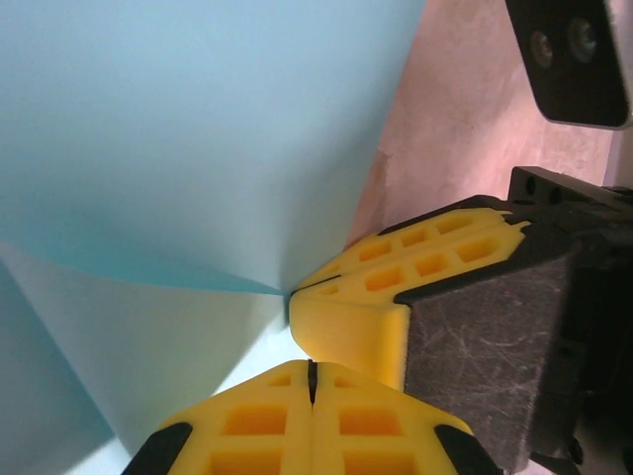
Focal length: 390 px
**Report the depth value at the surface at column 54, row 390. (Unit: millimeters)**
~75mm

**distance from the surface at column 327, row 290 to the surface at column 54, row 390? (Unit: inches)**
~2.6in

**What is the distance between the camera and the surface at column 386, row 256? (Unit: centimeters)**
~11.0cm

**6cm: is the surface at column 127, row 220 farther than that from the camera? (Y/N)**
Y

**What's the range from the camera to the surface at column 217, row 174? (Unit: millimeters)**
~90mm

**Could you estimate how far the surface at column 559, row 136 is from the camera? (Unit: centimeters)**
~27.7cm

